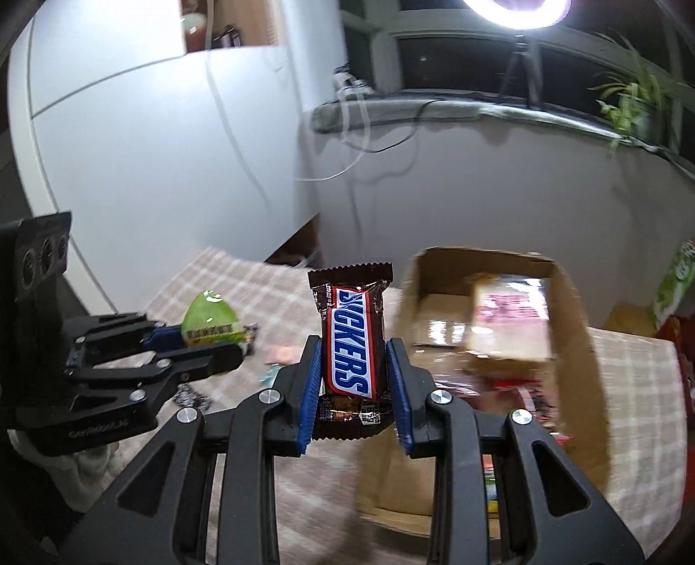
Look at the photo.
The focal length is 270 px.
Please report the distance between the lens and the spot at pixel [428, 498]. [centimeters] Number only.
14.6
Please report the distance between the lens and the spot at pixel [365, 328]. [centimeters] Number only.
12.9
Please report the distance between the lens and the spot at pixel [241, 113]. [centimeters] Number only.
46.6
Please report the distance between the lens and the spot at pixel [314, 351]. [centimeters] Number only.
11.3
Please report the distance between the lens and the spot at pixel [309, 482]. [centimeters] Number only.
17.1
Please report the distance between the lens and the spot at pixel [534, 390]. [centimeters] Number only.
16.9
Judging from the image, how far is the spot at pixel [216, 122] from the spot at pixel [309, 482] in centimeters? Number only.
57.6
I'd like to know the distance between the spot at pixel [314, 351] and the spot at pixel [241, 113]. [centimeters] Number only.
56.2
